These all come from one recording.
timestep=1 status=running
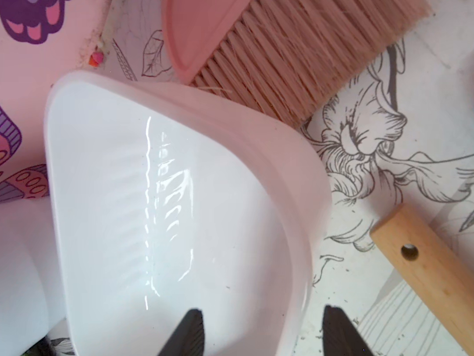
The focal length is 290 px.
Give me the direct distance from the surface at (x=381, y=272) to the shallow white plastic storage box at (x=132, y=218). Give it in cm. about 18.5cm
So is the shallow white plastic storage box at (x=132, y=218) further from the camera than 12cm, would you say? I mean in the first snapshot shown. yes
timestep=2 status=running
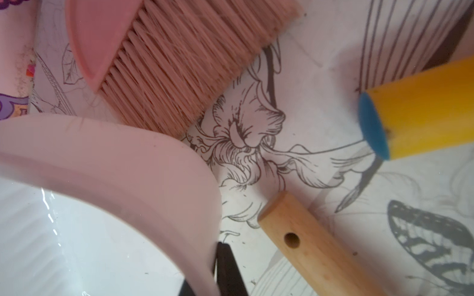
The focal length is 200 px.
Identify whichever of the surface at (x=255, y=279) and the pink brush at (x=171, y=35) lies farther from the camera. the surface at (x=255, y=279)
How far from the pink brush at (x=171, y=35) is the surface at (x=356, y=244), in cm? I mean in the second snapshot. about 14.1cm
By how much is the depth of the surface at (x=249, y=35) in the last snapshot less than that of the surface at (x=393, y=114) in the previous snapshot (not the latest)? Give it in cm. 3.8cm
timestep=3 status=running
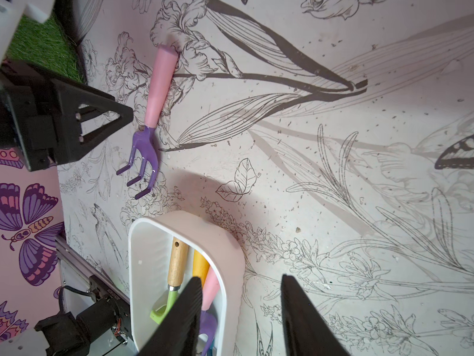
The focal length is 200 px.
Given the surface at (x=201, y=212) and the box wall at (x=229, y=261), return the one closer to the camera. the box wall at (x=229, y=261)
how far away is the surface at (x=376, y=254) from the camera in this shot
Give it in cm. about 18.4cm
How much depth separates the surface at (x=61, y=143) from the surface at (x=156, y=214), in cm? about 17.3cm
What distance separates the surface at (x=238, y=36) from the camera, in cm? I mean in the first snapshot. about 16.2cm
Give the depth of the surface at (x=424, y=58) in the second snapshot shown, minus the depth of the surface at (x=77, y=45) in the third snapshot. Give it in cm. -29.5cm
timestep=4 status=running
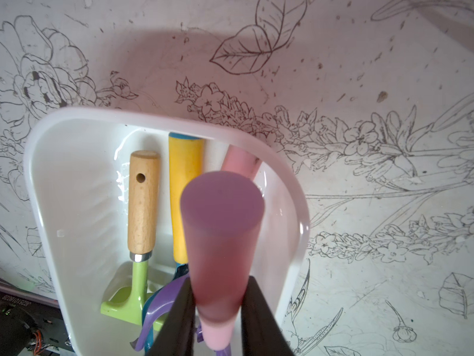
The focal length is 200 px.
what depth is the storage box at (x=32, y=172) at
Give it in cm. about 10.6cm
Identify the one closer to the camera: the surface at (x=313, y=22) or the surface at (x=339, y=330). the surface at (x=313, y=22)
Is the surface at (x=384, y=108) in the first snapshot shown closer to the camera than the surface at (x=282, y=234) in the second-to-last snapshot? yes
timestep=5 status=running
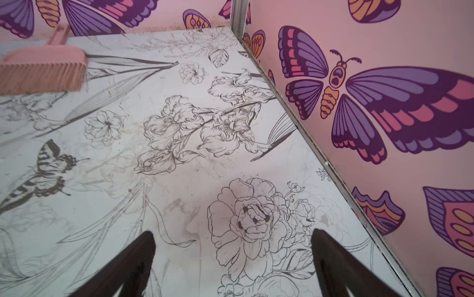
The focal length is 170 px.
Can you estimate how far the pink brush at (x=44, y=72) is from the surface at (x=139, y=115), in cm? about 18.2cm
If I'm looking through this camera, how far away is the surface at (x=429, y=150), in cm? about 18.1cm
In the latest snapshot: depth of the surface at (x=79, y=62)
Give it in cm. about 29.8cm
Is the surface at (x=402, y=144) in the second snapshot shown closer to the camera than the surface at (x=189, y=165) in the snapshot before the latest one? yes
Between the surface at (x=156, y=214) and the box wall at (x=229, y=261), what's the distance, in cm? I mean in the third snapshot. about 18.3cm
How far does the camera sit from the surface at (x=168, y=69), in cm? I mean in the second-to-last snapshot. about 14.1cm
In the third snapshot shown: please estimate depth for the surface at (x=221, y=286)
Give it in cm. about 20.2cm
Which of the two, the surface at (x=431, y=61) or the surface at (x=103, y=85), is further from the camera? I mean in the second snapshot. the surface at (x=103, y=85)
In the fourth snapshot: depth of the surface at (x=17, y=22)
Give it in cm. about 13.7cm
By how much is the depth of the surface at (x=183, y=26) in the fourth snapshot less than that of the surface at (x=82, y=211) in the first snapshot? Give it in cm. 7.8cm
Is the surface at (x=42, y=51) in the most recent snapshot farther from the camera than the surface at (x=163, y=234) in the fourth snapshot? yes
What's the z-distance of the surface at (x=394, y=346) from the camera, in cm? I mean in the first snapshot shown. about 16.5cm
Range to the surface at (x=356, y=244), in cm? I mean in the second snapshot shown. about 11.6cm
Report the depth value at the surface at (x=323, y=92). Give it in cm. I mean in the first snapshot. about 14.0cm
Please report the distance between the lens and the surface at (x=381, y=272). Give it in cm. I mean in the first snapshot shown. about 15.7cm
